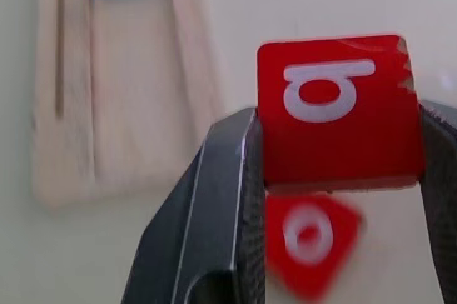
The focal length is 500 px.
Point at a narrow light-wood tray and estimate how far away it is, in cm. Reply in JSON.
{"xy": [127, 95], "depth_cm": 17.6}
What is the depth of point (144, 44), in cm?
18.9
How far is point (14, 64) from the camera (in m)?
0.179
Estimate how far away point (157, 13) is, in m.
0.199
